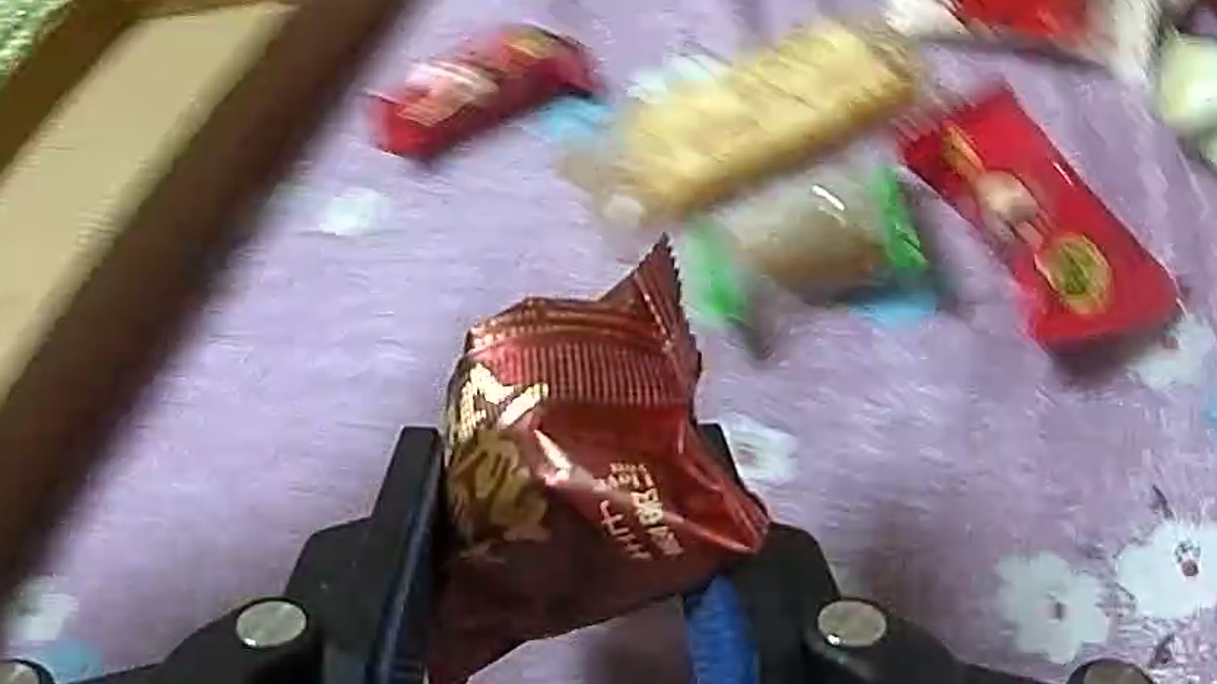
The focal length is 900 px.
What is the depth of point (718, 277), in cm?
19.8
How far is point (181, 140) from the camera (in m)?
0.268
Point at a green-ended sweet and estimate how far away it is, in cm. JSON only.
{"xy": [825, 238], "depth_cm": 17.9}
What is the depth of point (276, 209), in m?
0.282
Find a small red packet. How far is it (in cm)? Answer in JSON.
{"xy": [482, 85], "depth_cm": 25.8}
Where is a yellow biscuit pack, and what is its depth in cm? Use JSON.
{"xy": [765, 113], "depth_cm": 21.4}
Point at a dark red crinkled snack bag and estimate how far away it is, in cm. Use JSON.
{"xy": [582, 473], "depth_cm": 8.9}
